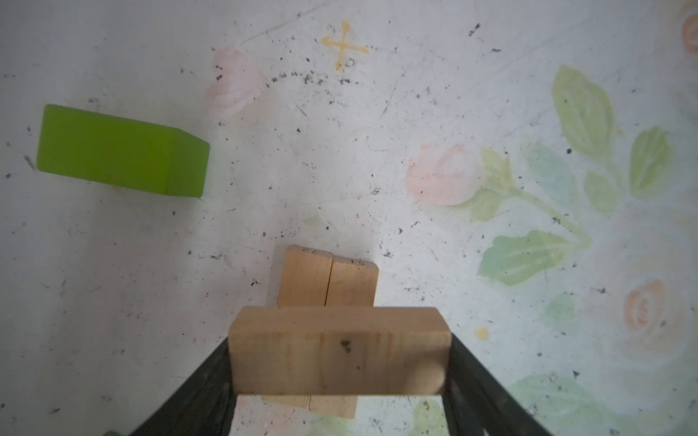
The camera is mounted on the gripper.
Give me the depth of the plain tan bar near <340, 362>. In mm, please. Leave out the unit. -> 83
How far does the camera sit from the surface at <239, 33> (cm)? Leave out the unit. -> 13.9
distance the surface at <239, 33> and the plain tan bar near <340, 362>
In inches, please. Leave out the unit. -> 6.4
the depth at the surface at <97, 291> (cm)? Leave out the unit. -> 14.1
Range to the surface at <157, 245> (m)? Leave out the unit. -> 0.140
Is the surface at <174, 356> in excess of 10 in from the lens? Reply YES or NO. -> NO
